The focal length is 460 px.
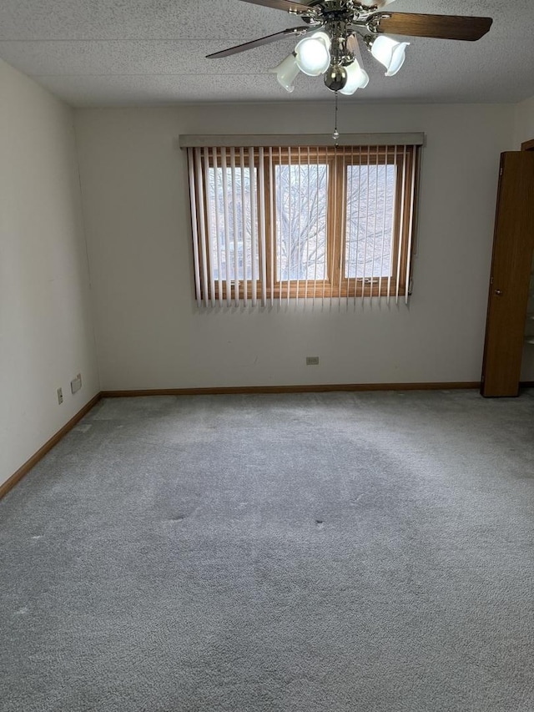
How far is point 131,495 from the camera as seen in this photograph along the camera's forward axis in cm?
260

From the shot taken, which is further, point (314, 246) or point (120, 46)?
point (314, 246)

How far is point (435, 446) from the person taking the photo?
315cm

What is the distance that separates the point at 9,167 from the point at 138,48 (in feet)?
3.44

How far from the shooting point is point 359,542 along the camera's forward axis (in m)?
2.15

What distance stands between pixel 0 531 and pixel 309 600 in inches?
62.6

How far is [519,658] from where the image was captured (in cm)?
156

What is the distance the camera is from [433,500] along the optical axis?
250 centimetres

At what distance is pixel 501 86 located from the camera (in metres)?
3.37

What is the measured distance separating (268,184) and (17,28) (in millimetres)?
1984

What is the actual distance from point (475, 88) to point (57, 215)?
3.27 m

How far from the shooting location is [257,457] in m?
3.03

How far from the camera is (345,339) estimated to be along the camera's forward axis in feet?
13.8

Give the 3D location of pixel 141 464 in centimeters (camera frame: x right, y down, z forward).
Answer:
(-82, 71, 297)

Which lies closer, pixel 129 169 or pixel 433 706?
pixel 433 706

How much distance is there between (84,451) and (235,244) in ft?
6.70

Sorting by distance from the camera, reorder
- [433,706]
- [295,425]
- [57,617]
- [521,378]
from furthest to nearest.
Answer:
[521,378] → [295,425] → [57,617] → [433,706]

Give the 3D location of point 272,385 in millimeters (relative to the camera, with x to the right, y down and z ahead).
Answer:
(51, 276, 4301)

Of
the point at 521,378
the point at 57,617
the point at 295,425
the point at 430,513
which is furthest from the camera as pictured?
the point at 521,378

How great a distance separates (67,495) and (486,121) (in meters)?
4.29

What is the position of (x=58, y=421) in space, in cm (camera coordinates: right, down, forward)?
(-155, 49, 339)

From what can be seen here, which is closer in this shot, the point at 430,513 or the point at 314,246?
the point at 430,513

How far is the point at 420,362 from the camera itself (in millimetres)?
4289
